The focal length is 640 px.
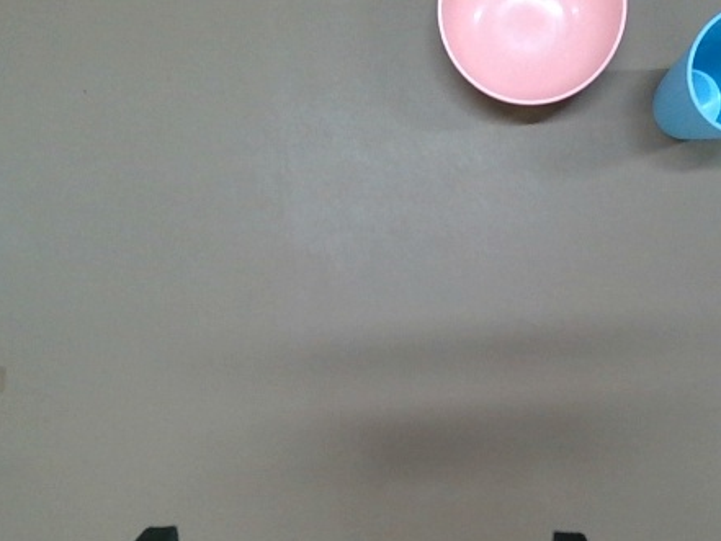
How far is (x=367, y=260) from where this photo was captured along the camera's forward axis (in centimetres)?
53.3

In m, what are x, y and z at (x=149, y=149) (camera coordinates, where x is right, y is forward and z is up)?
(-0.174, 0.549, 0.100)

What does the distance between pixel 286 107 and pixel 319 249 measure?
11.9cm

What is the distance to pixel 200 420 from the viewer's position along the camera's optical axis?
1.828 feet

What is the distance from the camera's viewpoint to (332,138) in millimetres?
531

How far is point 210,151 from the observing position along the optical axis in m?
0.54

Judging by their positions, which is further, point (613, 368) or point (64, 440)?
point (64, 440)

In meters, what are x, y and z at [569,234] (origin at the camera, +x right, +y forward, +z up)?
(0.173, 0.513, 0.030)

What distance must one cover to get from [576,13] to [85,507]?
23.13 inches

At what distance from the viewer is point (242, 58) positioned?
536 mm

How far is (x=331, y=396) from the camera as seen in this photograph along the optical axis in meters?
0.54

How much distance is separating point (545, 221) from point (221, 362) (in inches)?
11.76

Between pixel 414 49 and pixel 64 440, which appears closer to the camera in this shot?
pixel 414 49

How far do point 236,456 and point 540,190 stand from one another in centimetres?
34.6

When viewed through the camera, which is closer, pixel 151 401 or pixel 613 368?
pixel 613 368

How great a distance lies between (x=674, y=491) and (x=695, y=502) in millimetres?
22

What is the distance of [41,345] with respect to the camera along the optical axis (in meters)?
0.57

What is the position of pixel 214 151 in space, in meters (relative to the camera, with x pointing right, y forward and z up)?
(-0.119, 0.543, 0.098)

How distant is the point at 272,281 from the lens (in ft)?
1.78

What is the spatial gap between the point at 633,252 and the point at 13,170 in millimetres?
524

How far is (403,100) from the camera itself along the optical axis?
52.3 centimetres
